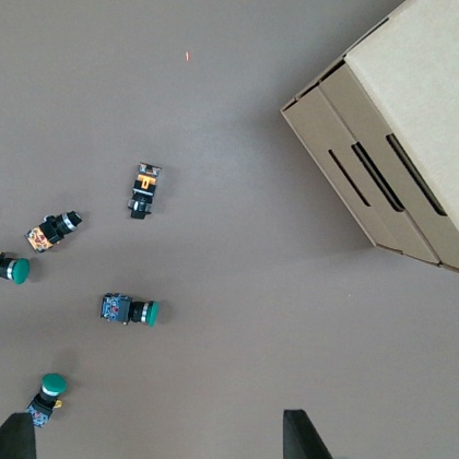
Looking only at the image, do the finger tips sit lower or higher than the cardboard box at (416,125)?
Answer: lower
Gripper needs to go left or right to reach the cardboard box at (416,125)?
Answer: right
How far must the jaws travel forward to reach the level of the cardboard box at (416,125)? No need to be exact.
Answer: ~20 cm
